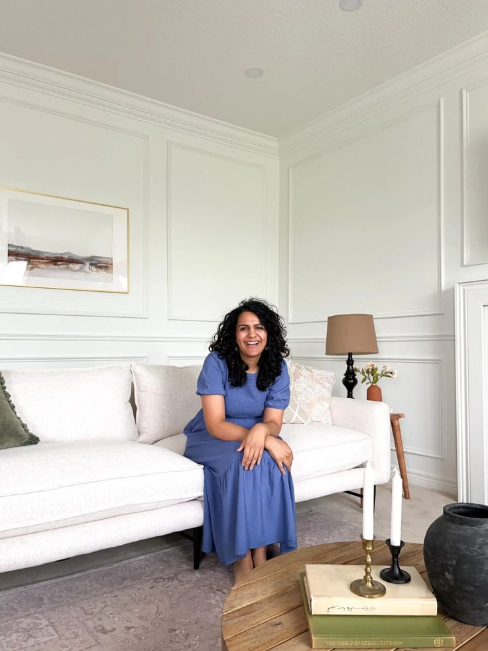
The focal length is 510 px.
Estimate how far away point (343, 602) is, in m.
1.066
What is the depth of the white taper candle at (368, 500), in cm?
111.4
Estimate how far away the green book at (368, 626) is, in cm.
99.5
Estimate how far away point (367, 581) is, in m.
1.117
